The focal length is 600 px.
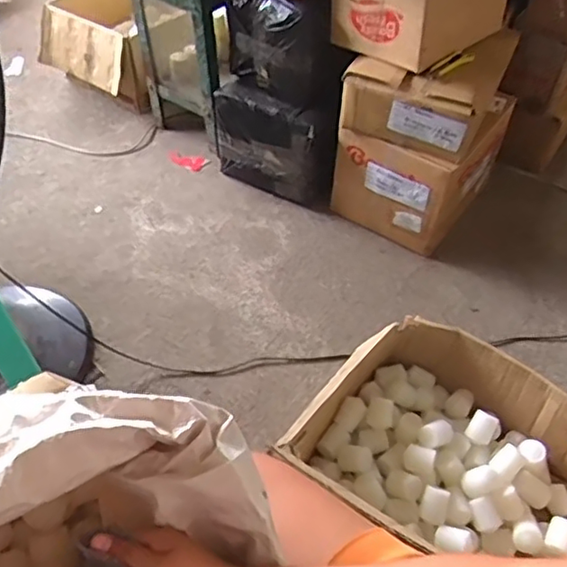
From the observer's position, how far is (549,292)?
4.902 ft

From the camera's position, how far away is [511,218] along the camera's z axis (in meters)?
1.582

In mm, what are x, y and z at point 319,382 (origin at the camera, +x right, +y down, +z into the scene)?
(75, 206, 1267)

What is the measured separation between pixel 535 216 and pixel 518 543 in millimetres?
1045

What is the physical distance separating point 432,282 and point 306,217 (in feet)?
1.231

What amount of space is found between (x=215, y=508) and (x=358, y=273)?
107.3 cm

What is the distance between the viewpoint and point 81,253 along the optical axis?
149.9cm

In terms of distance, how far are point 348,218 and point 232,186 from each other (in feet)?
1.102

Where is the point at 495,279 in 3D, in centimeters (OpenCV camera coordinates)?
(53.4, -1.0, 150.1)

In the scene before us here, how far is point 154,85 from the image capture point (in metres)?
1.746

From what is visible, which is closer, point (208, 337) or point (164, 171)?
point (208, 337)

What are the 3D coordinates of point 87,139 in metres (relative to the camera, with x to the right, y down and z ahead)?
(-0.584, -0.430, 1.820)

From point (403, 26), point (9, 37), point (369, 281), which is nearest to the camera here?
point (403, 26)

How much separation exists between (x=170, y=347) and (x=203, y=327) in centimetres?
8.5

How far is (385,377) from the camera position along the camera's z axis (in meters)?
0.967

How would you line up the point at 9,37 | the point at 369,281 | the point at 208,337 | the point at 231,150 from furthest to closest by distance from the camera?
the point at 9,37 → the point at 231,150 → the point at 369,281 → the point at 208,337

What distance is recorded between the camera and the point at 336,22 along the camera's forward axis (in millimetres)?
1343

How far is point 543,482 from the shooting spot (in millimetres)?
874

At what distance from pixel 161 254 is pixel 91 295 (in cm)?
19.9

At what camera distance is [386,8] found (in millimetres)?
1221

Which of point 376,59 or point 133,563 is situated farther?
point 376,59

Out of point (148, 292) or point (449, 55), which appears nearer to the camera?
point (449, 55)

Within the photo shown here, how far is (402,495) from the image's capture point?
852mm
